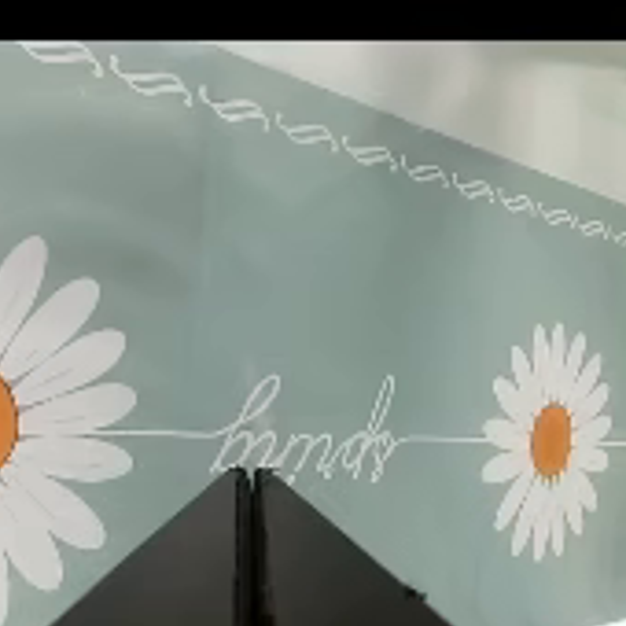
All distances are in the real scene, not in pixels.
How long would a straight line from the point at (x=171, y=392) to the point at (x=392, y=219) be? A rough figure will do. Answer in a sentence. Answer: Measured point to point, the point at (x=171, y=392) and the point at (x=392, y=219) are 5 inches apart.
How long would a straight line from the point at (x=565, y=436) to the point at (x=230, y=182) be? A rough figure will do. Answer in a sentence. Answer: Measured point to point, the point at (x=565, y=436) and the point at (x=230, y=182) are 10 inches apart.
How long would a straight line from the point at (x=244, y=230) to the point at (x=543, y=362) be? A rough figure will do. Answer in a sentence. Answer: Measured point to point, the point at (x=244, y=230) and the point at (x=543, y=362) are 8 inches apart.
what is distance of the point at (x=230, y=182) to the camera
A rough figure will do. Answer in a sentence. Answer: The z-distance from the camera to the point at (x=230, y=182) is 12 inches.
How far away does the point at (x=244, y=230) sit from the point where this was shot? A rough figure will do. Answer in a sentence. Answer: The distance between the lens and the point at (x=244, y=230) is 12 inches.
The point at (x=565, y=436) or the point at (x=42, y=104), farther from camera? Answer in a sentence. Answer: When the point at (x=565, y=436) and the point at (x=42, y=104) are compared by camera distance, the farther is the point at (x=565, y=436).
